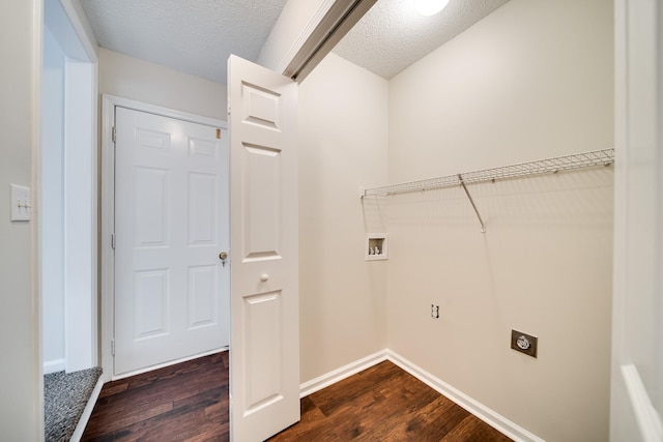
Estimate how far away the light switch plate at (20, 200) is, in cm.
74.9
